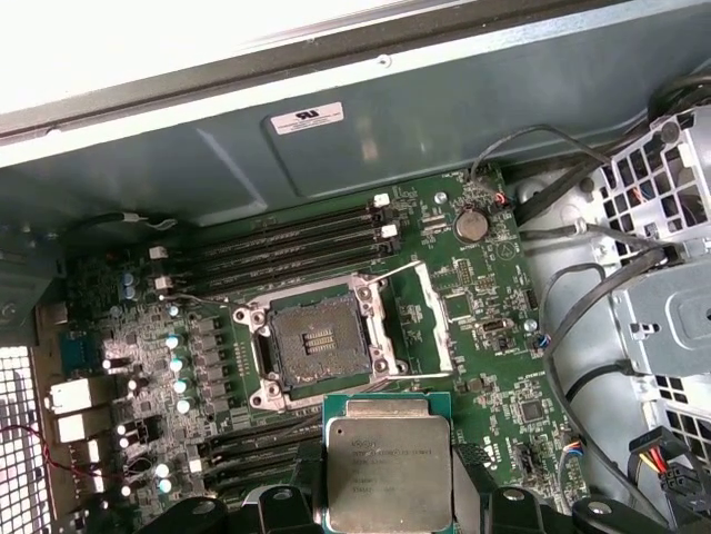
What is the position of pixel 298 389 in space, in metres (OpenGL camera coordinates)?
(-0.037, -0.075, -0.281)

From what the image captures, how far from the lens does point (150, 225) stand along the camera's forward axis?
27.0 centimetres

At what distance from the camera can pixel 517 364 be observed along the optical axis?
279 millimetres

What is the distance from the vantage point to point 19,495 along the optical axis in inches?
8.96

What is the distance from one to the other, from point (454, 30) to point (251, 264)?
0.192 meters

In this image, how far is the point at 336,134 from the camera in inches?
8.12

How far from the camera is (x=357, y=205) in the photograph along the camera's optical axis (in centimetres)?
29.3

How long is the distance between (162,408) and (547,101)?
11.44 inches

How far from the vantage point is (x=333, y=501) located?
0.146m

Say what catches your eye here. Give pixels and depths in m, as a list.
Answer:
- board [493, 366]: 0.280 m
- cpu cover [434, 294]: 0.285 m

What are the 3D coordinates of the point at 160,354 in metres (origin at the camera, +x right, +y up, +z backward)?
(-0.128, -0.053, -0.288)

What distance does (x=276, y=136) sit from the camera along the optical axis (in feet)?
0.641

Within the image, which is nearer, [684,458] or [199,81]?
[199,81]

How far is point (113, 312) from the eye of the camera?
290 millimetres

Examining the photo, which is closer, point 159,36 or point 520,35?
point 520,35

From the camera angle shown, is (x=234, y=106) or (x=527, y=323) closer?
(x=234, y=106)

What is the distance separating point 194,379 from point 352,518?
6.82 inches

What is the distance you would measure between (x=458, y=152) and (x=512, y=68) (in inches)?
3.53
